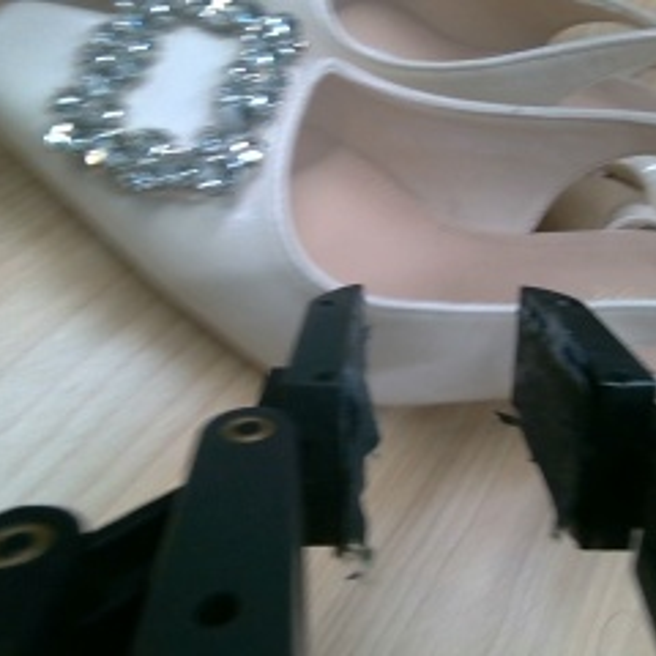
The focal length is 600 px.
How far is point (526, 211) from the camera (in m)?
0.173
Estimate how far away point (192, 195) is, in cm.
12.0
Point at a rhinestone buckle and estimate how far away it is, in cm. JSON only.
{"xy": [154, 162], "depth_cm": 11.6}
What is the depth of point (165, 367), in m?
0.141
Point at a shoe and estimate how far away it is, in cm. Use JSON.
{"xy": [400, 165], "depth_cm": 16.6}
